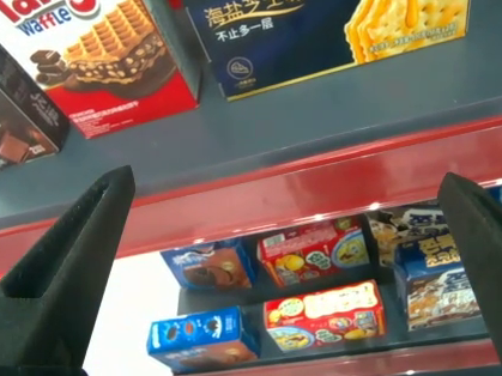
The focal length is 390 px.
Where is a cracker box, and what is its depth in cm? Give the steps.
Position in the image: (333, 315)
Opposite edges: (267, 330), (382, 306)
Size in the image = √((382 - 267)² + (330 - 306)²) = 117 px
Real size ≈ 14.4 cm
Distance from the camera = focal length · real size / size in the image = 390 · 14.4 / 117 = 48.0 cm
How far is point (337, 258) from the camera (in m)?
0.56
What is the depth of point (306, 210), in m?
0.23
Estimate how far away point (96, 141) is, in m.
0.27
